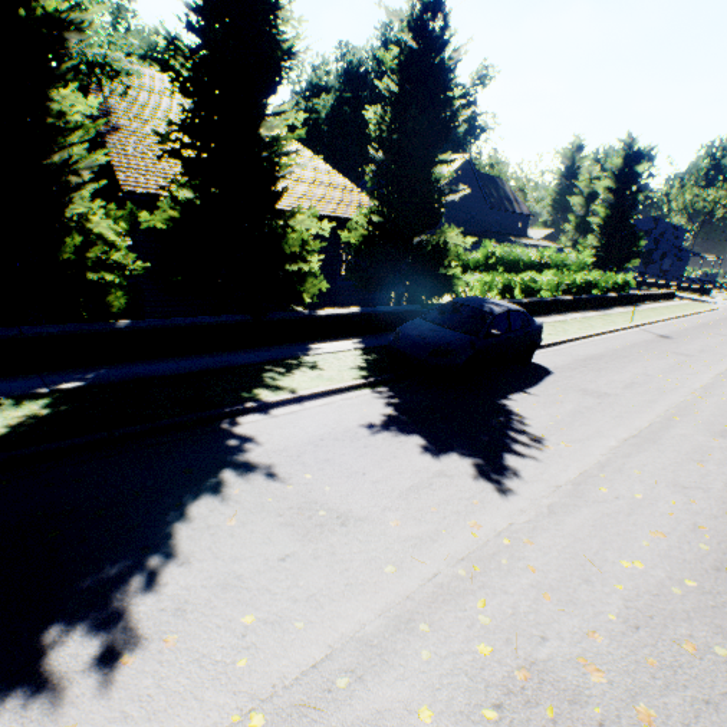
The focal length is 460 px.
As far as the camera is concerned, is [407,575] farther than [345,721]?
Yes

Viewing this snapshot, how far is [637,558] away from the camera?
4830 millimetres

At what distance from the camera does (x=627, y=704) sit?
10.6 ft

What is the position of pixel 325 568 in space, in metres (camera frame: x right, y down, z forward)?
(-0.35, 1.92, 4.33)

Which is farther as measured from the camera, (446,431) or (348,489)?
(446,431)

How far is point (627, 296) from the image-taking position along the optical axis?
2958 centimetres

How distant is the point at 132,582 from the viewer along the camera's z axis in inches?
157

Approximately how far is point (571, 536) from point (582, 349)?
11.4 m

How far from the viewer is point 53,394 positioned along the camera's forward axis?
7449 mm

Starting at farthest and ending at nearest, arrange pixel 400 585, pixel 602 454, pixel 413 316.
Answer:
pixel 413 316
pixel 602 454
pixel 400 585

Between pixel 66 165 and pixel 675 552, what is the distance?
11.7 meters

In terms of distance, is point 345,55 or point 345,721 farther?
point 345,55

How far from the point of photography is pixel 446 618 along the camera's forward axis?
3.86 metres

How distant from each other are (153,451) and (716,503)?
7595 mm

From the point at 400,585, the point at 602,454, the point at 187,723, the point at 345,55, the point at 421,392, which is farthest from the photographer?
the point at 345,55

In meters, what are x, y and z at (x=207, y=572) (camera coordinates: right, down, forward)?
(-1.39, 1.87, 4.16)

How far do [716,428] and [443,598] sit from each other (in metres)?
7.93

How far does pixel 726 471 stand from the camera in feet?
23.1

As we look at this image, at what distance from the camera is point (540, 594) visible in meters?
4.22

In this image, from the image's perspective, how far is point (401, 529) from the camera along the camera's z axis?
498 cm

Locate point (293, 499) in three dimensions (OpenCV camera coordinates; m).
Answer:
(-0.80, 1.58, 5.37)

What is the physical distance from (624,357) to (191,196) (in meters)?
13.6

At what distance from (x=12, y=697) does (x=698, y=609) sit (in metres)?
5.48
